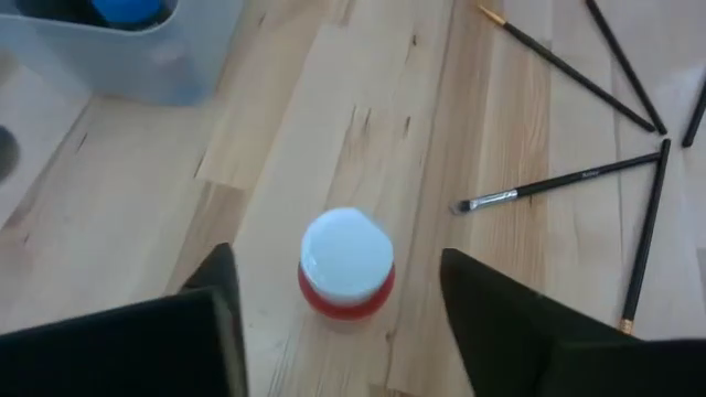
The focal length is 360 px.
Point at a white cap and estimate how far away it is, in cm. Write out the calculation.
Position in the image: (346, 244)
Edges: (312, 223), (377, 289)
Span in the image = √((377 - 312)² + (289 - 223)²) = 93 px
Physical span ≈ 2.6 cm
Depth = focal length × physical span / span in the image = 360 × 2.6 / 93 = 10.1 cm
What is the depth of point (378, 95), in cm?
24.5
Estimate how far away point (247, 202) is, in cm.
21.2
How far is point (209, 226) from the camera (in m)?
0.205
